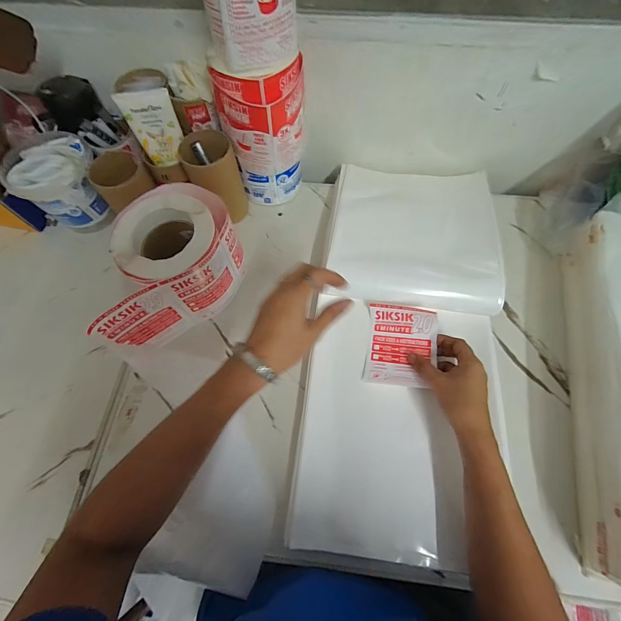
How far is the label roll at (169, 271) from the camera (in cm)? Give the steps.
Edge pixels: (166, 184), (165, 342)
Real size ≈ 23.2 cm
Size in the image = √((166 − 165)² + (342 − 184)²) = 158 px
Focal length ≈ 300 px
Depth = focal length × real size ÷ size in the image = 300 × 23.2 ÷ 158 = 44.1 cm
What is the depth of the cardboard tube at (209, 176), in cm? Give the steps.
Edge pixels: (203, 130), (234, 223)
Real size ≈ 16.6 cm
Size in the image = √((234 − 203)² + (223 − 130)²) = 98 px
Depth = focal length × real size ÷ size in the image = 300 × 16.6 ÷ 98 = 50.8 cm
